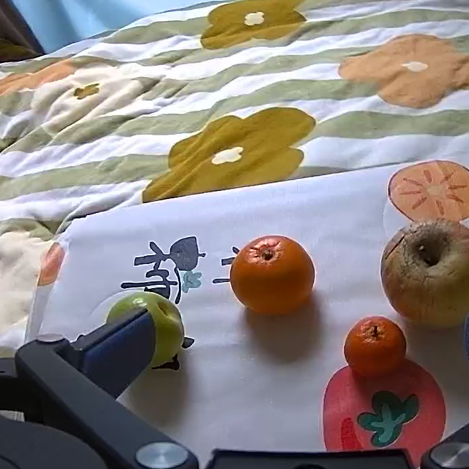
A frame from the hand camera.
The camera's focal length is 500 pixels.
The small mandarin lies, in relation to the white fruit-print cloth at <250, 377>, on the right side of it in the image.
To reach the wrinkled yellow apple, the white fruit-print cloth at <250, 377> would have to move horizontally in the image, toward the right.
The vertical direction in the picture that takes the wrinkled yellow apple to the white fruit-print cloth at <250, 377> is down.
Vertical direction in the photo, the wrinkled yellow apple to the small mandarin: down.
